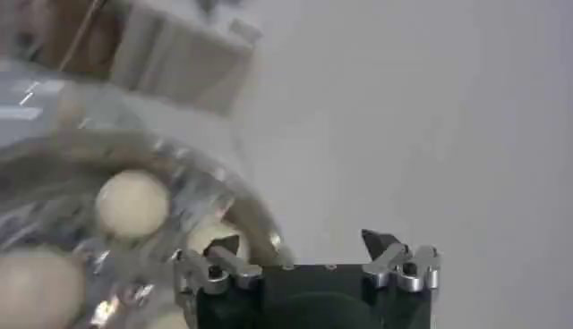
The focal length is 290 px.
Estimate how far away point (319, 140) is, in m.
0.61
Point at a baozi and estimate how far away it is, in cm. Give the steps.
Position in the image: (132, 202)
Endpoints: (107, 181), (155, 229)
Size in pixels = √((155 - 107)² + (229 - 181)²) = 68 px
Physical size ≈ 6.8 cm
Distance from the camera = focal length · physical size / size in pixels = 290 · 6.8 / 68 = 29.0 cm
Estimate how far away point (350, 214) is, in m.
0.53
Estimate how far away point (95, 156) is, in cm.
29.5
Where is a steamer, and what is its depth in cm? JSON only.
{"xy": [54, 152], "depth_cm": 26.5}
